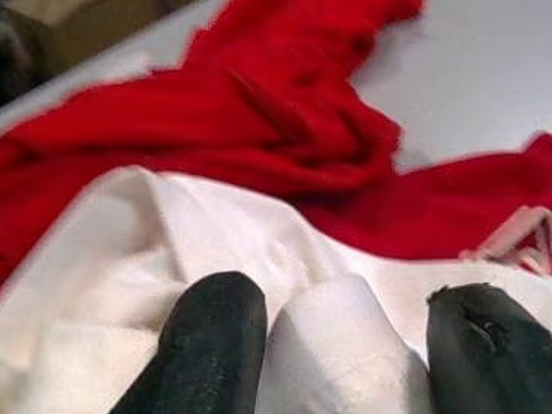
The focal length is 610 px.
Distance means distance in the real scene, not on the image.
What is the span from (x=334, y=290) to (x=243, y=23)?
462 millimetres

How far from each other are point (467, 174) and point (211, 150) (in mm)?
146

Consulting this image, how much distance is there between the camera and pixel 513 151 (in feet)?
1.178

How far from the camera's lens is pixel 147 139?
269 millimetres

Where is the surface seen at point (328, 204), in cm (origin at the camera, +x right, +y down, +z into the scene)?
(2.6, -0.1, 30.4)

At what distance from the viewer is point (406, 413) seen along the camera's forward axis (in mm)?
82

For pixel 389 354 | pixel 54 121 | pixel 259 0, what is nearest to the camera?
pixel 389 354

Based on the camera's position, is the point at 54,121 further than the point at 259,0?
No

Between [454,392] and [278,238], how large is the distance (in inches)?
5.14

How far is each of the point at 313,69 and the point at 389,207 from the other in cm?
13.8

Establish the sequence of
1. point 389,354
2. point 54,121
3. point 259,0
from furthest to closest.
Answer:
point 259,0, point 54,121, point 389,354

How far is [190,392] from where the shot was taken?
64 millimetres

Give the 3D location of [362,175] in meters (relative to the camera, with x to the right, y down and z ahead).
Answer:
(0.042, -0.015, 0.294)

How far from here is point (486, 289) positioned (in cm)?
8.1

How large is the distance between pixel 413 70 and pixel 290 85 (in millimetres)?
112

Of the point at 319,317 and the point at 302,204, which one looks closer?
the point at 319,317

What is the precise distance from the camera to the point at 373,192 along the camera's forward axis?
0.324 meters

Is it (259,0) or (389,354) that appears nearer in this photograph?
(389,354)

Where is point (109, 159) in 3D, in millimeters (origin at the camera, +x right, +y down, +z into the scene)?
(-72, -20, 268)

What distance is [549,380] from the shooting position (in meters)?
0.064

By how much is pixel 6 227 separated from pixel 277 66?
0.218m

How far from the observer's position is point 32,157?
26.7cm

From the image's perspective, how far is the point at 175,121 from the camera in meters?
0.276
